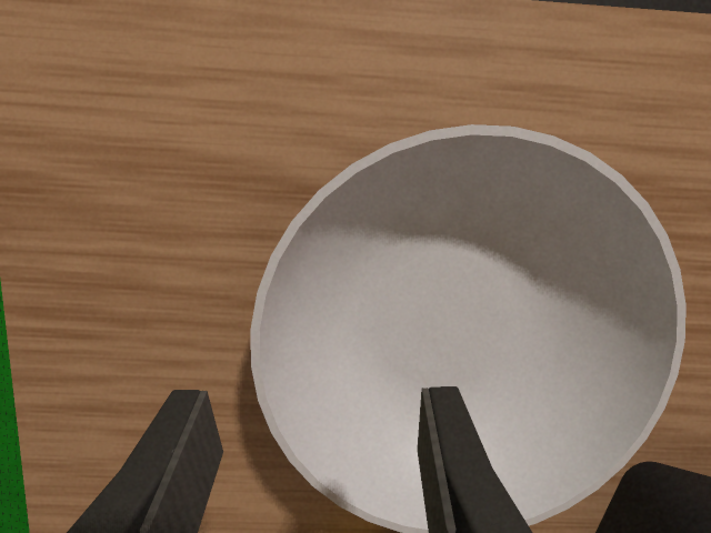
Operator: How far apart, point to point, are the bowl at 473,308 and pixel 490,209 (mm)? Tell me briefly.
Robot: As the crow flies, the bowl at 473,308 to pixel 490,209 is 42 millimetres.
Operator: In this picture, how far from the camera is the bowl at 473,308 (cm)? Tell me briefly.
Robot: Seen from the camera, the bowl at 473,308 lies at a depth of 17.6 centimetres.
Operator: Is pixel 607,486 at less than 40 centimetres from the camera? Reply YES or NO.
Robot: YES.
